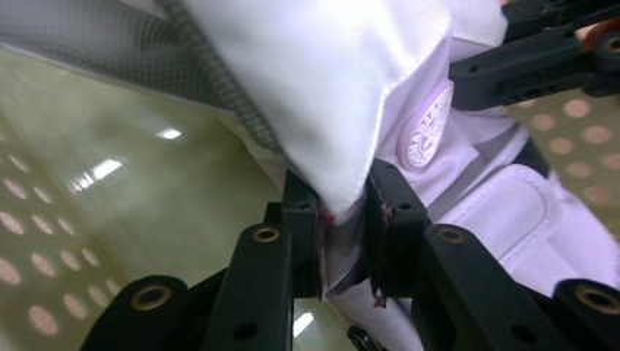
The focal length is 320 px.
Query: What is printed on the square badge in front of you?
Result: The badge is round, not square.
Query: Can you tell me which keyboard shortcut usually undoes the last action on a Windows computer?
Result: Ctrl+Z
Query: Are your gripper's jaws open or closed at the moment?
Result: They are mostly closed, with pale fabric pinched between them.
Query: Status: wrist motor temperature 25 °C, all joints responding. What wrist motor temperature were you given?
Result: The wrist motor temperature is 25 °C.
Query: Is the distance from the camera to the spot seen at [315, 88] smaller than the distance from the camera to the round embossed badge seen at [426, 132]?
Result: yep
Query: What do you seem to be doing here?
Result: I seem to be handling a pale fabric item in a container with holes in its sides.
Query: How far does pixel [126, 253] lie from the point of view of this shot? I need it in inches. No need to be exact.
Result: 5 in
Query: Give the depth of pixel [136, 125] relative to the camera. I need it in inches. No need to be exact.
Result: 6 in
